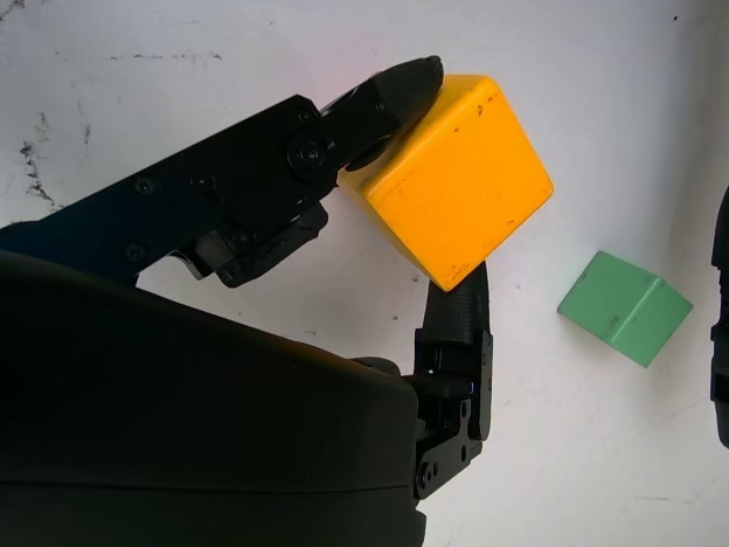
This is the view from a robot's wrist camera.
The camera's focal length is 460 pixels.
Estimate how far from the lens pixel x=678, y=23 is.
Approximately 250 mm.
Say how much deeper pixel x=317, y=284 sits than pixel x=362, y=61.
About 35 mm further away.
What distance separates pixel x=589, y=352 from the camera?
I'd say 332 mm.
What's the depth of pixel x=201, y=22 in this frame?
That's 180 mm.
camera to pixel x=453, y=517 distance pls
Estimated at 358 mm.
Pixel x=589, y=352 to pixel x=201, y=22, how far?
Somewhere around 317 mm.
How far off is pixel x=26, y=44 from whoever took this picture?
Maybe 167 mm.
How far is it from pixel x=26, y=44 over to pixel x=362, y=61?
I'd say 127 mm.
